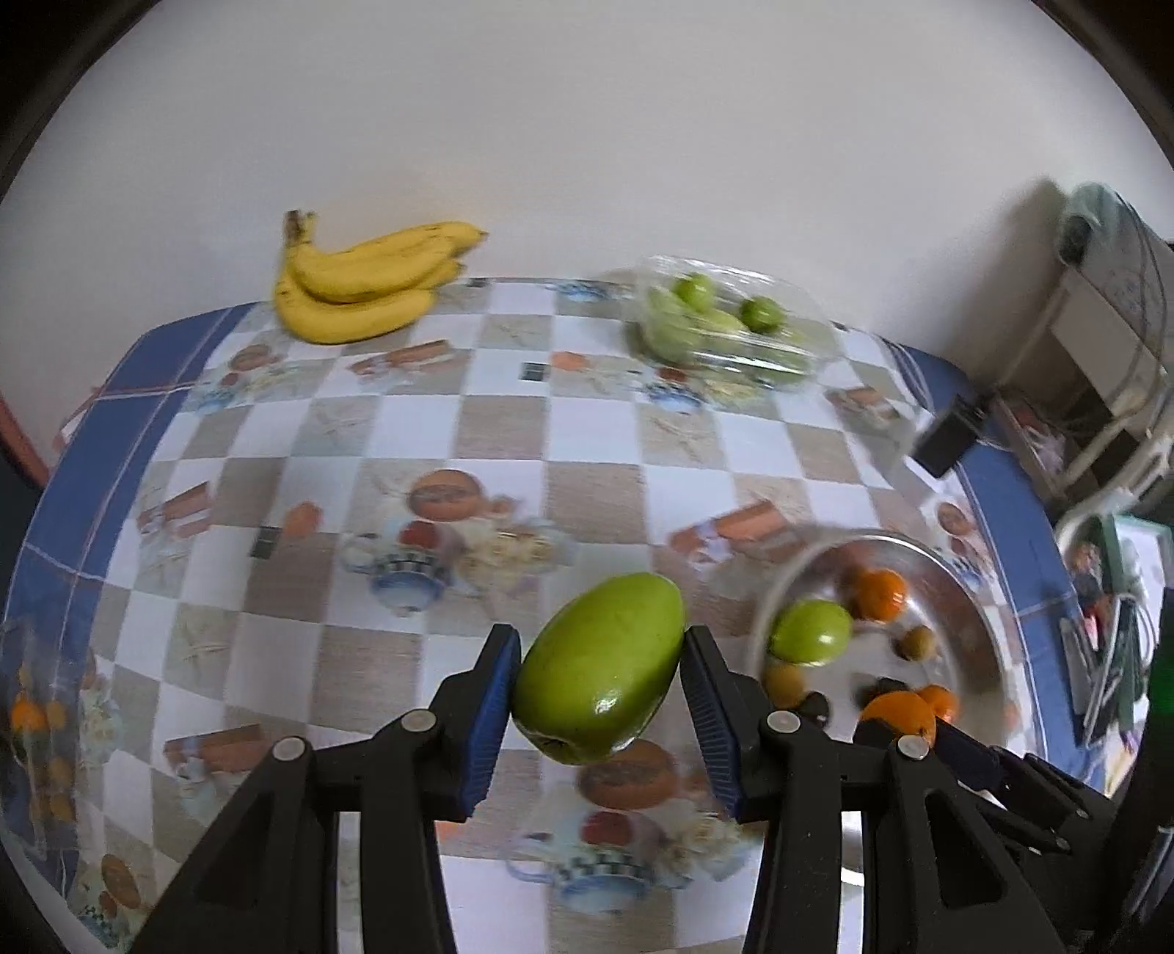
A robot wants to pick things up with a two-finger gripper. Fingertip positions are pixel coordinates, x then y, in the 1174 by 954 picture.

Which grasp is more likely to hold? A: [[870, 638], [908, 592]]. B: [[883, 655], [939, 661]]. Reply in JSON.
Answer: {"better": "B", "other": "misses"}

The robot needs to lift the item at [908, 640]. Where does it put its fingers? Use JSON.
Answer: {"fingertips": [[903, 611], [914, 686]]}

